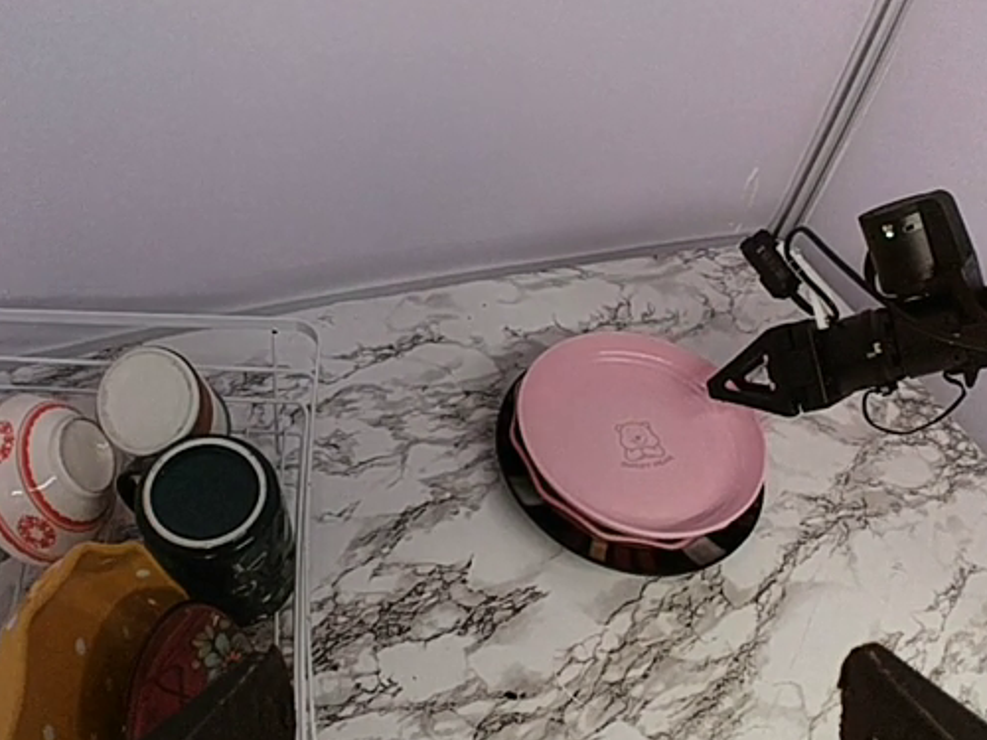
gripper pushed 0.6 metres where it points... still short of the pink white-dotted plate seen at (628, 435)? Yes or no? No.
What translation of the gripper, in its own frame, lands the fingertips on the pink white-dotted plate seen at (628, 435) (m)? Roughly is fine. Using the gripper's own axes, the move from the fingertips to the pink white-dotted plate seen at (628, 435) is 0.05 metres to the right, 0.18 metres down and 0.38 metres forward.
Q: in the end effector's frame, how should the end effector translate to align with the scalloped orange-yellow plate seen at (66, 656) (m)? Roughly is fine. Translate 0.20 metres to the left and 0.10 metres down.
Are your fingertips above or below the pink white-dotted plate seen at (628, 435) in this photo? In the photo, the fingertips are below the pink white-dotted plate seen at (628, 435).
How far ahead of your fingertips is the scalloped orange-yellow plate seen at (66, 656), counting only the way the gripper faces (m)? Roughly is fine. 0.07 metres along the approach axis.
